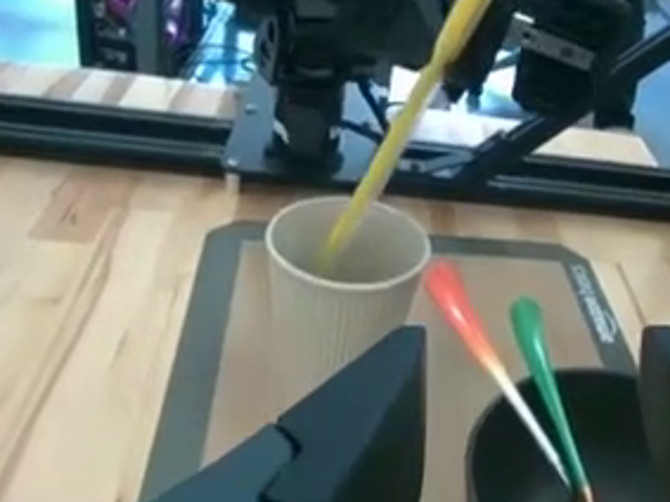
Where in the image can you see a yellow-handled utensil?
(443,55)

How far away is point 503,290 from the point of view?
556mm

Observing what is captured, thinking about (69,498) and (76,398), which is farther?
(76,398)

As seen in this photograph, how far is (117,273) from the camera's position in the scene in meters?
0.54

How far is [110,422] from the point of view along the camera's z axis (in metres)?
0.43

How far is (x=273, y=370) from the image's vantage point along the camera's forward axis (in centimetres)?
47.3

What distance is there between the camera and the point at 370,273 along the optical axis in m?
0.43

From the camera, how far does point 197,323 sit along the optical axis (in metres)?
0.50

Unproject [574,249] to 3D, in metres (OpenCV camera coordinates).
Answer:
(0.196, -0.001, 0.607)

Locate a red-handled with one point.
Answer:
(460,306)

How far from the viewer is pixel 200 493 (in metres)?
0.07

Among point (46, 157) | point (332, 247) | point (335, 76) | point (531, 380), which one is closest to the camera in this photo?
point (531, 380)

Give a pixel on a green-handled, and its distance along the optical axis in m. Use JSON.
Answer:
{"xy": [543, 375], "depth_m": 0.366}

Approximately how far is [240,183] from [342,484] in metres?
0.59

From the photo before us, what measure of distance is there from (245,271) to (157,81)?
0.32 m

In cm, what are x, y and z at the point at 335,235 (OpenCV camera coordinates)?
(0.2, -0.9, 42.5)

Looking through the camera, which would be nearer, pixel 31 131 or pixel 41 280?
pixel 41 280

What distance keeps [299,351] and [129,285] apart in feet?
0.56

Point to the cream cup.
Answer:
[346,280]

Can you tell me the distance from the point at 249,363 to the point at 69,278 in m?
0.14

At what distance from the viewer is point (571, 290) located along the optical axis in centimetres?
56.2
